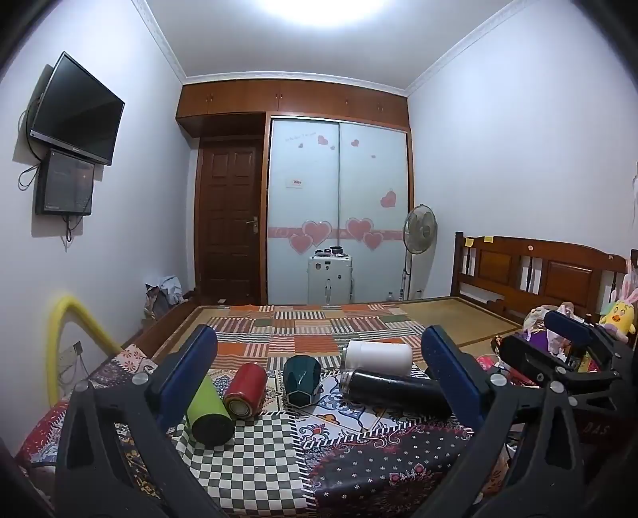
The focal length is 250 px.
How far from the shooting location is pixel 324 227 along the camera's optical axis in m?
2.397

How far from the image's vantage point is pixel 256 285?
2.930 metres

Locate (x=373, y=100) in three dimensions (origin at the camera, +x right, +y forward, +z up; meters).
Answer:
(0.605, 2.287, 1.747)

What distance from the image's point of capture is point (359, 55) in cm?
173.2

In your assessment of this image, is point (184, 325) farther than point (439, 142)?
No

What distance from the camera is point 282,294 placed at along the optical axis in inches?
94.48

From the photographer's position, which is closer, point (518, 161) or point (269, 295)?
point (518, 161)

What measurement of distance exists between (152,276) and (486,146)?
2.916 metres

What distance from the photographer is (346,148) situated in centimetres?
233.0

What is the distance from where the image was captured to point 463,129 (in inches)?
60.13

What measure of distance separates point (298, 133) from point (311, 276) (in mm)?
1436

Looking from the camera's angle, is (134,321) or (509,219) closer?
(509,219)

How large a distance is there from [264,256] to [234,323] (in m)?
1.160

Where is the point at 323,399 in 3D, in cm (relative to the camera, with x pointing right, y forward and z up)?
(0.9, 40.0, -26.4)

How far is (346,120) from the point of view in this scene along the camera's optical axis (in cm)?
226.7

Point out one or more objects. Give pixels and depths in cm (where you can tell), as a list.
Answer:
- yellow tube (89, 320)
- fan (419, 231): 195.9 cm
- white cup (379, 356): 43.6 cm
- wardrobe (339, 207): 239.4 cm
- white case (329, 279): 204.7 cm
- wooden headboard (569, 281)

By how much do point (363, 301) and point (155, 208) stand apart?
226.3 centimetres

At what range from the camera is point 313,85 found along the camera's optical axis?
2.163 metres
